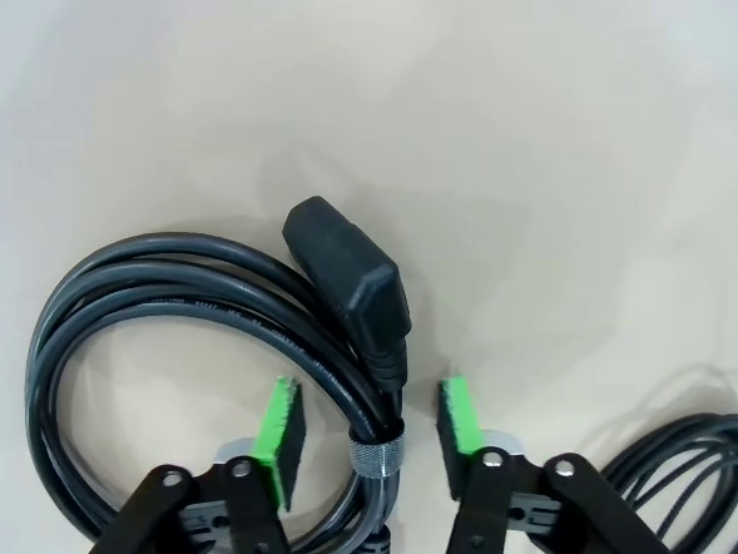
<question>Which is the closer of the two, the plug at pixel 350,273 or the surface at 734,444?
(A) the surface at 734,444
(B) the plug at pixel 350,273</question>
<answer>(B) the plug at pixel 350,273</answer>
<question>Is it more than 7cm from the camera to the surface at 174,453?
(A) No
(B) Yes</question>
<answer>(B) Yes</answer>
